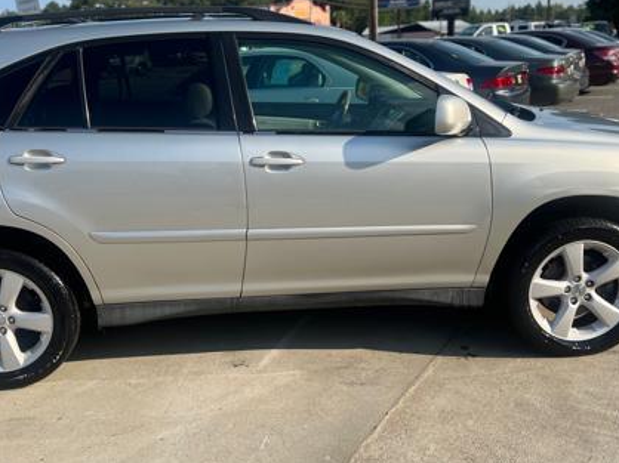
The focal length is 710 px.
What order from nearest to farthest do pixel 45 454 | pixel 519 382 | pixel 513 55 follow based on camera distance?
pixel 45 454, pixel 519 382, pixel 513 55

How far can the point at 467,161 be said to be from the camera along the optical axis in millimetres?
3414

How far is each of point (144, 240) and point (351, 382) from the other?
1.20 metres

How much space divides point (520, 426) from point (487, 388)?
1.10ft

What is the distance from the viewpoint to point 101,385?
3.49m

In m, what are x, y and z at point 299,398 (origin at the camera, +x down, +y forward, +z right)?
(0.78, 3.32, -0.05)

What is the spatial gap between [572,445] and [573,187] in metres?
1.22

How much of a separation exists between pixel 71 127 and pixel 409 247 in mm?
1700

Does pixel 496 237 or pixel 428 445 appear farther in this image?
pixel 496 237

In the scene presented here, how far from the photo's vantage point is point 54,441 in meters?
3.02

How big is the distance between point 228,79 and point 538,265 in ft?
5.78

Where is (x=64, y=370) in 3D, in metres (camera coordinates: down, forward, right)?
(0.72, 3.65, -1.27)

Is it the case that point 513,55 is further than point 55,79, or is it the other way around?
point 513,55

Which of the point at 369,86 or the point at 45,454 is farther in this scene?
the point at 369,86

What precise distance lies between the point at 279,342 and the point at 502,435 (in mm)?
1319

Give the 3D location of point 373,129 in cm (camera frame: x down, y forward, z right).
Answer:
(-49, 343, 31)

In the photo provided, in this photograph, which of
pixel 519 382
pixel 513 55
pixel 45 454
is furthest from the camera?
pixel 513 55

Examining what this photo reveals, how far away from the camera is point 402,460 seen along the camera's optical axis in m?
2.87

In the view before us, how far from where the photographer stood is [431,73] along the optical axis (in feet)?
11.6

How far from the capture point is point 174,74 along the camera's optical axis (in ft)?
11.0

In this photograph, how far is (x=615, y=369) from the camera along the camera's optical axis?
359cm

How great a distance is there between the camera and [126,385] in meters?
3.48

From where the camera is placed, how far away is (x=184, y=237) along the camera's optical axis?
3.30 meters
